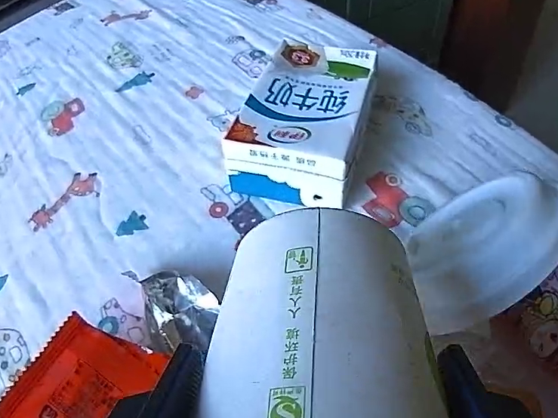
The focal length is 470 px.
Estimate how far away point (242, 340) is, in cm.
9.8
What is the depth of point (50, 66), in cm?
33.6
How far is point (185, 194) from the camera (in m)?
0.26
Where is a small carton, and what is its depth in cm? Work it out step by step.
Position in the image: (293, 136)
Endpoints: (242, 108), (361, 135)
Size in pixels = sqrt((361 - 242)^2 + (135 - 108)^2) = 122 px
True size: about 6.5 cm
Depth = focal length * true size / size in pixels = 470 * 6.5 / 122 = 25.0 cm
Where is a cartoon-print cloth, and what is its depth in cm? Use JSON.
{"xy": [50, 170], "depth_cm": 26.5}
